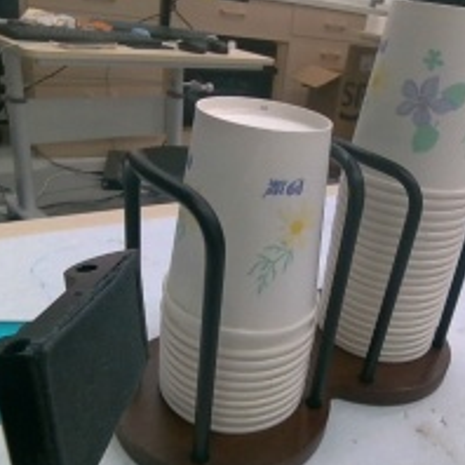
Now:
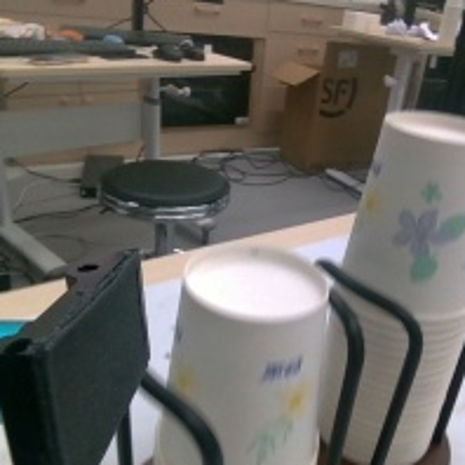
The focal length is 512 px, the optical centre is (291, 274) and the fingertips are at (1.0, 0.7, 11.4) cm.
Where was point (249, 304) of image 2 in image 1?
[254, 122]
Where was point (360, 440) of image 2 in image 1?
[357, 327]
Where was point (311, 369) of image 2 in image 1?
[311, 199]
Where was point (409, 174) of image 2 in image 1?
[413, 43]
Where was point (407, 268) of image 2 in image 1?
[409, 138]
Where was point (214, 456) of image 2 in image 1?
[217, 243]
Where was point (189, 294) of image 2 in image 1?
[199, 112]
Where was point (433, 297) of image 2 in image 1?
[434, 169]
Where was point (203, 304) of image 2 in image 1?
[212, 118]
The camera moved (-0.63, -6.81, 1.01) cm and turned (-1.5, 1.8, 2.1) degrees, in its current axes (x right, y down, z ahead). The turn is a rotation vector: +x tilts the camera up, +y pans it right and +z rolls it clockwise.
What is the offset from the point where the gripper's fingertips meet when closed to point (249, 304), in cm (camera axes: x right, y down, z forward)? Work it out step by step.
Same point in image 1: (254, 122)
Lens distortion: small
With the camera's turn undone = (254, 122) rotated by (1.5, -1.8, -2.1) degrees = (232, 109)
Shift in y = 109 - 304 = -195 px
Pixels from centre = 109 - 274 = -165 px
Depth = (focal length * move down - pixels from centre * move ahead) / shift = (512 * (-6.81) - (-165) * 1.01) / (-195) = (-3486.72 - (-166.65)) / (-195) = -3320.07 / (-195) = 17.0 cm
Right of the camera = (x - centre x) * depth / focal length = (249 - 291) * 17.0 / 512 = -1.4 cm
Down from the camera = (y - centre y) * depth / focal length = (304 - 274) * 17.0 / 512 = 1.0 cm
From the fingertips = (right, down, depth) - fingertips = (-1.4, 1.0, 17.0) - (1.0, 0.7, 11.4) = (-2.4, 0.3, 5.6) cm
Between the fingers? no
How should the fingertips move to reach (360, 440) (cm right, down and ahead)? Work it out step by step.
Same point in image 1: (357, 327)
Lens distortion: small
With the camera's turn undone = (357, 327) rotated by (1.5, -1.8, -2.1) degrees = (342, 311)
Shift in y = 311 - 440 = -129 px
Pixels from centre = 311 - 274 = 37 px
Depth = (focal length * move down - pixels from centre * move ahead) / shift = (512 * (-6.81) - 37 * 1.01) / (-129) = (-3486.72 - 37.37) / (-129) = -3524.09 / (-129) = 27.3 cm
Right of the camera = (x - centre x) * depth / focal length = (360 - 291) * 27.3 / 512 = 3.7 cm
Down from the camera = (y - centre y) * depth / focal length = (440 - 274) * 27.3 / 512 = 8.9 cm
From the fingertips = (right, down, depth) - fingertips = (3.7, 8.9, 27.3) - (1.0, 0.7, 11.4) = (2.7, 8.2, 15.9) cm
Between the fingers? no
